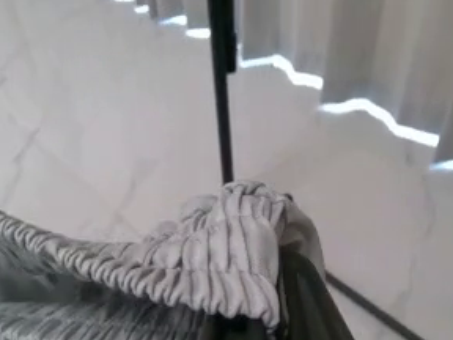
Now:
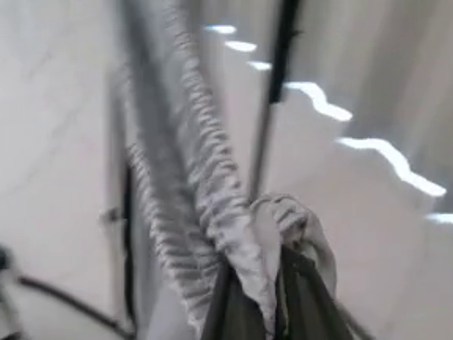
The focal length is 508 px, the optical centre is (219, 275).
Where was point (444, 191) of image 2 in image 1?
[438, 138]
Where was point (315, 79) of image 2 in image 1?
[280, 50]
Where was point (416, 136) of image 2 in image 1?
[397, 86]
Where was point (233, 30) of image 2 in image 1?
[188, 18]
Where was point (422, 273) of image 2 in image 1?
[431, 231]
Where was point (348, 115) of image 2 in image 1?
[321, 80]
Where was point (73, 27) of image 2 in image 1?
[23, 47]
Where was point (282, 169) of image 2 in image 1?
[261, 149]
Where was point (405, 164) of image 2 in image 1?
[391, 119]
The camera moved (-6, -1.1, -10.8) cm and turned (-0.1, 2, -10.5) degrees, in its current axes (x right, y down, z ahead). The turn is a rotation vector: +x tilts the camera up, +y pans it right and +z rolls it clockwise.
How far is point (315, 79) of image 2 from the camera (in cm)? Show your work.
Same point in image 1: (280, 50)
Lens distortion: small
Corrected for the turn = (280, 50) rotated by (0.1, -2, 10.5) degrees = (302, 63)
Disparity in y = 63 - 79 = -16 px
Pixels from centre = 63 - 275 = -212 px
Depth = (focal length × move down - pixels from centre × move ahead) / disparity = (508 × (-1.1) - (-212) × (-10.8)) / (-16) = (-558.8 - 2289.6) / (-16) = -2848.4 / (-16) = 178.0 cm
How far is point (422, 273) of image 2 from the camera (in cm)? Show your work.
Same point in image 1: (431, 231)
Lens distortion: small
Corrected for the turn = (431, 231) rotated by (0.1, -2, 10.5) degrees = (415, 268)
Disparity in x = 415 - 422 = -7 px, too small to triangulate
Depth ≈ 134.5 cm
